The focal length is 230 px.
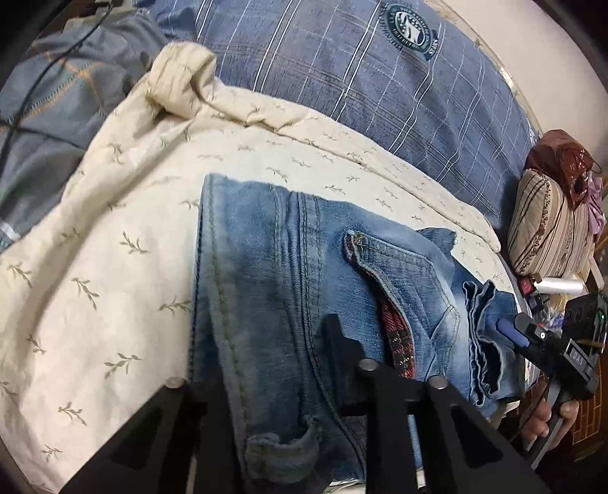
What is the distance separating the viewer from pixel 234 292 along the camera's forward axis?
0.308 ft

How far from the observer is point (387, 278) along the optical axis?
0.133 m

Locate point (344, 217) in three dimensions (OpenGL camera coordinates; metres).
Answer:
(0.024, 0.026, -0.136)

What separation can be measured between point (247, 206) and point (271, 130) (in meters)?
0.229

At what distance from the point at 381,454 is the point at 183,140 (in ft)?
0.910

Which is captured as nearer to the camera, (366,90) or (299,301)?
(299,301)

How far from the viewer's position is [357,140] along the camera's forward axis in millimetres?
366

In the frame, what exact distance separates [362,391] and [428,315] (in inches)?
4.32

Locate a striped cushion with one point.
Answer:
(547, 228)

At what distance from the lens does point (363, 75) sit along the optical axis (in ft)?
1.037

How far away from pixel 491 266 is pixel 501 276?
0.082 meters

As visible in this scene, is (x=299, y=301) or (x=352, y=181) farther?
(x=352, y=181)

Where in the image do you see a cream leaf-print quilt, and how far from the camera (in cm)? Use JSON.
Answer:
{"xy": [114, 243], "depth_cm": 11.9}

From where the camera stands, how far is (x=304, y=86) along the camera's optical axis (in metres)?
0.322

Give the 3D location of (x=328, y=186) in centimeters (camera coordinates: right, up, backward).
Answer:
(2.8, 8.3, -25.2)

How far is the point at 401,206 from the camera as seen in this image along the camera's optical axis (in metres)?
0.303

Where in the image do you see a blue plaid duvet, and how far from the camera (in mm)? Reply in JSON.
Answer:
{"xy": [361, 76], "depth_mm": 317}

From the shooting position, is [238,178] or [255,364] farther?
[238,178]

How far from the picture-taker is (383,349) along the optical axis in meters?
0.120

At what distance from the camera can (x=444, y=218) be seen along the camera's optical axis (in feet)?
1.195
